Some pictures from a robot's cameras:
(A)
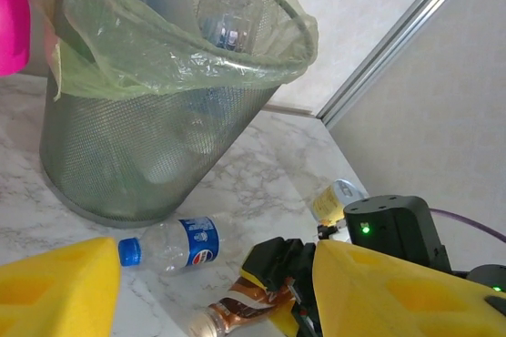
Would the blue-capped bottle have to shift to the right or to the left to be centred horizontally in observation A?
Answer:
right
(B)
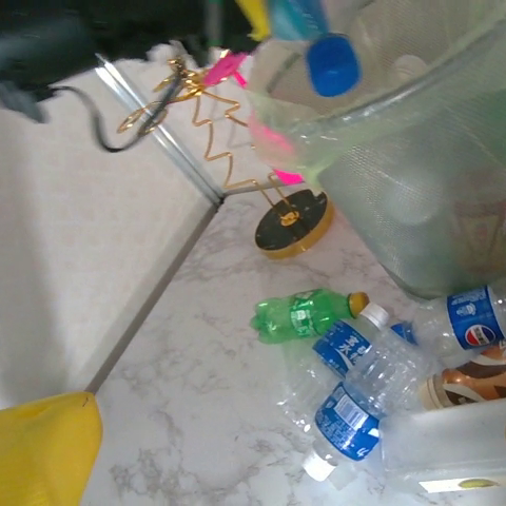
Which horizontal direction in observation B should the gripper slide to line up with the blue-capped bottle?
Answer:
right
